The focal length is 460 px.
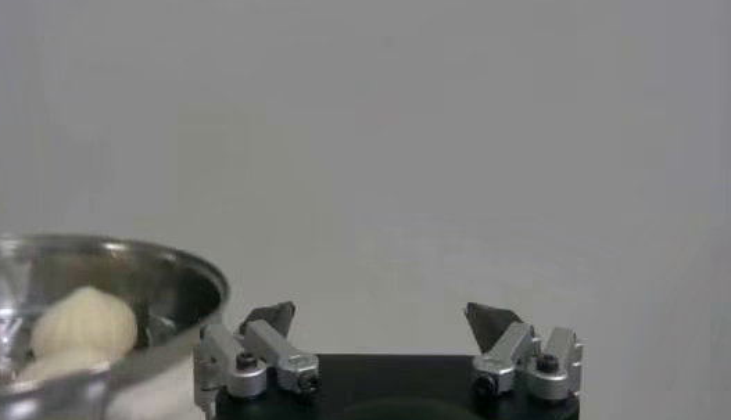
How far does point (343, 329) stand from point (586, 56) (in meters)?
0.399

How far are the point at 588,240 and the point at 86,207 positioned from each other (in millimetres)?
694

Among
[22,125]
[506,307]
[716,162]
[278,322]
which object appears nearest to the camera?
[278,322]

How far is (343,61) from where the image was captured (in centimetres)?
53.0

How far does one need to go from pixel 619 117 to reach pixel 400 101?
0.221 m

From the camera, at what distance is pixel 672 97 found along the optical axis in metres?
0.415

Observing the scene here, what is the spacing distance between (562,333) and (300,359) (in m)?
0.102

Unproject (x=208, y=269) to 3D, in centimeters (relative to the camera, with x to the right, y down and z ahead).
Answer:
(-14.6, 5.5, 42.0)

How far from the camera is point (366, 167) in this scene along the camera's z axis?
1.746 feet

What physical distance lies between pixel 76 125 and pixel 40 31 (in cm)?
15.6

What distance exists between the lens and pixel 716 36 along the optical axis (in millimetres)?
402

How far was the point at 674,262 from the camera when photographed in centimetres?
42.6

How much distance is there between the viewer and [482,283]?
0.494 metres

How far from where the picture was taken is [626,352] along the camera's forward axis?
44.8 cm

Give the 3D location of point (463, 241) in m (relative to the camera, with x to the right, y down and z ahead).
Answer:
(0.107, 0.035, 0.499)

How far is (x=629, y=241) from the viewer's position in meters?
0.438

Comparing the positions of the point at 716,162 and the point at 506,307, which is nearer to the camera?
the point at 716,162

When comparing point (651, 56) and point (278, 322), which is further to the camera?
point (651, 56)

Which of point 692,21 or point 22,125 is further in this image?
point 22,125

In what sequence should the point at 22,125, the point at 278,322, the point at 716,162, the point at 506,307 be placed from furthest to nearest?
the point at 22,125
the point at 506,307
the point at 716,162
the point at 278,322

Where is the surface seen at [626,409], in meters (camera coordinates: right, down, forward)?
(0.259, 0.198, 0.453)

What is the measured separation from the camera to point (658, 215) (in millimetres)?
427

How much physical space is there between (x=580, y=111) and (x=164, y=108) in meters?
0.522
